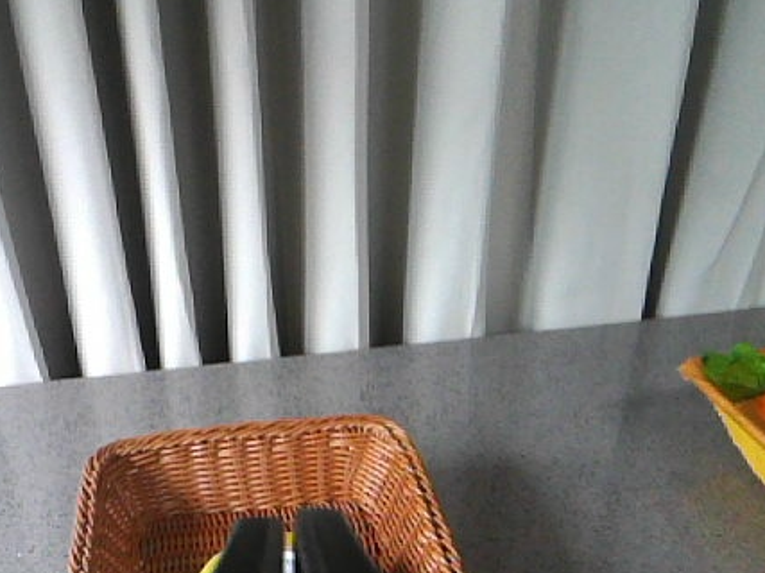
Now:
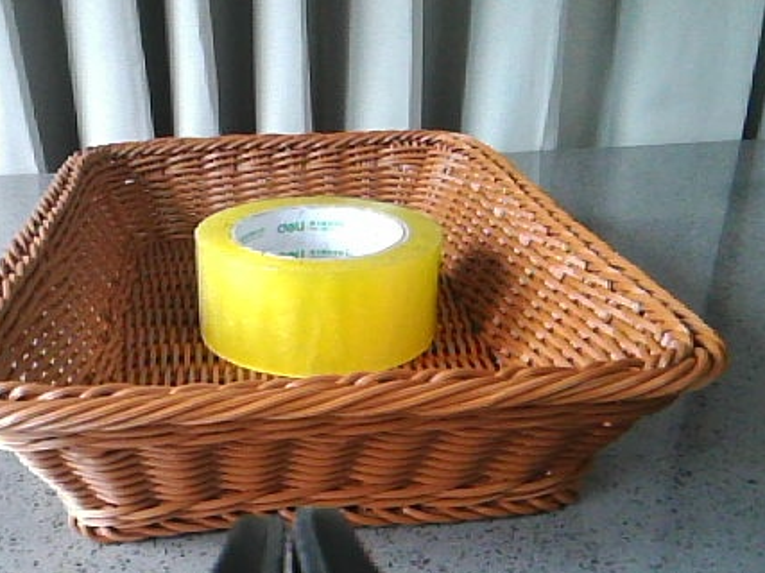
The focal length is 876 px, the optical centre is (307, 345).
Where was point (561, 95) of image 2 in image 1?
[488, 296]
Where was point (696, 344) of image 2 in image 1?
out of view
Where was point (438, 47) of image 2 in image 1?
[382, 258]
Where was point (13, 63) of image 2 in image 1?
[18, 300]
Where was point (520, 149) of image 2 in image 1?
[454, 338]
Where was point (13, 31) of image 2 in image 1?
[17, 275]
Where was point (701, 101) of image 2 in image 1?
[606, 294]
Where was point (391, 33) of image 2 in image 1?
[342, 261]
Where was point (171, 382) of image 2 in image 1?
out of view
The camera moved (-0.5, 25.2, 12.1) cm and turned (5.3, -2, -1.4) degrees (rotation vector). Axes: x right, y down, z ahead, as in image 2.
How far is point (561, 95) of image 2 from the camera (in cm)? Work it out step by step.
Match in image 1: (488, 296)
Lens distortion: small
Corrected for the turn = (488, 296) rotated by (-5.3, 2, 1.4) degrees = (520, 382)
Disparity in y = 382 − 95 = 287 px
Pixels from centre = 382 − 345 = 37 px
Depth = (focal length × move down − pixels from centre × move ahead) ÷ disparity = (876 × 25.2 − 37 × 12.1) ÷ 287 = (22075.2 − 447.7) ÷ 287 = 21627.5 ÷ 287 = 75.4 cm
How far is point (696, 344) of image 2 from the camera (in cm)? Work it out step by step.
Match in image 1: out of view, so can't triangulate
Estimated depth ≈ 27.4 cm
